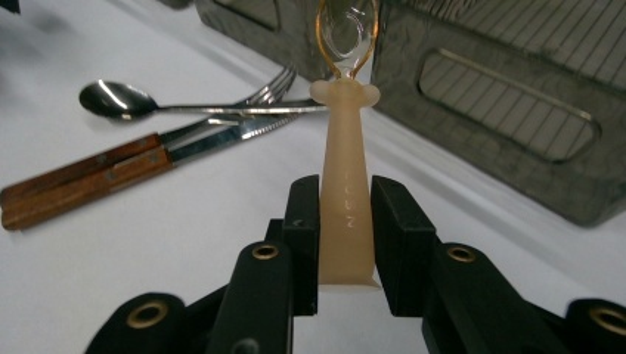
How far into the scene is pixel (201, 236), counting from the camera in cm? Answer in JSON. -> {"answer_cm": 18.1}
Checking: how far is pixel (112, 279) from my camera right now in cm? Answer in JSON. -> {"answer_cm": 17.1}
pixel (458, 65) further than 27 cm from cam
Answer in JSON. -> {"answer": false}
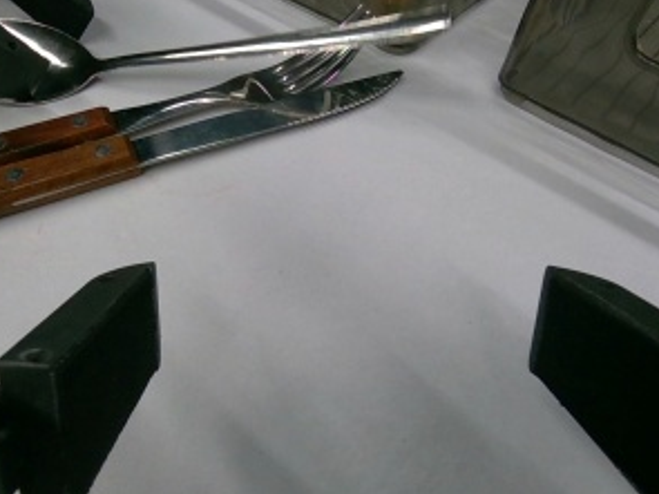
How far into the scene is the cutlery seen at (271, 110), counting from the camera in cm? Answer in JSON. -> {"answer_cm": 17.5}
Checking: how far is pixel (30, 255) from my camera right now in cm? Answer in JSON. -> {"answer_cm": 13.8}
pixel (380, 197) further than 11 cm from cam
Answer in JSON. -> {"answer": true}
